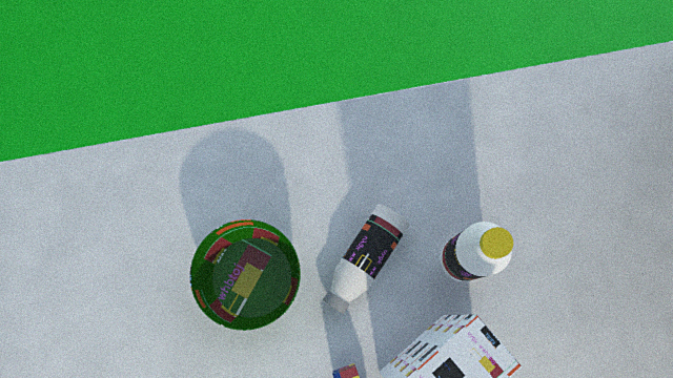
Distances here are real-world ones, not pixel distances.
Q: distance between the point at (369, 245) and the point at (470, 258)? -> 13cm.
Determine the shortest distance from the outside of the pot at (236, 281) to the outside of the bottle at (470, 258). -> 17cm.
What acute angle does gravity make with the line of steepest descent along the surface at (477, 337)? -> 90 deg.
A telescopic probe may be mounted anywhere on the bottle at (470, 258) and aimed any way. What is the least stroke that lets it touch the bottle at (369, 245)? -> 5cm.
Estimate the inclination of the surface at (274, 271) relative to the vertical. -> 90 deg.
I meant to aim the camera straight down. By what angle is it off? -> 11 deg.
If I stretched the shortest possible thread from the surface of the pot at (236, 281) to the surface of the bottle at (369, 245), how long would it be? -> 3cm.
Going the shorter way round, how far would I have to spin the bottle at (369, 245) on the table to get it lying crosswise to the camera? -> 56 deg.
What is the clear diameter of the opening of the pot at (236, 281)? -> 12cm.
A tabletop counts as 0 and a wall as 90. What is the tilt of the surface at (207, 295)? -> 72 deg.
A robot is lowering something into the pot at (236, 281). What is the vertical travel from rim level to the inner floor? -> 6cm.
